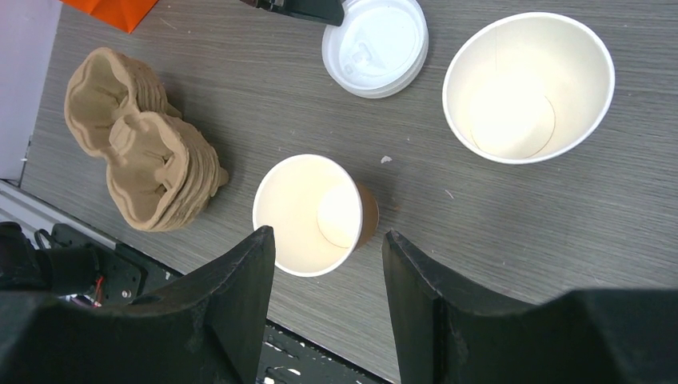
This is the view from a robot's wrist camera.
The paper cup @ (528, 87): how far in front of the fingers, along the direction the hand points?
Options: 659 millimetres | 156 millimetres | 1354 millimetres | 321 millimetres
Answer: 156 millimetres
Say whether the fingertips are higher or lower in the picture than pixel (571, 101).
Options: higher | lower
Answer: lower
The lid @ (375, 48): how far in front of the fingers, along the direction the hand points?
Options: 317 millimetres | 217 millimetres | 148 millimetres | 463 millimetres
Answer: 217 millimetres
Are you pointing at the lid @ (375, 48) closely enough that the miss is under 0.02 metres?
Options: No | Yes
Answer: No
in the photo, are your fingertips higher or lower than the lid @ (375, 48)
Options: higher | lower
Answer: lower
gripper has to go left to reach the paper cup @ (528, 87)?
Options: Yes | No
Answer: No
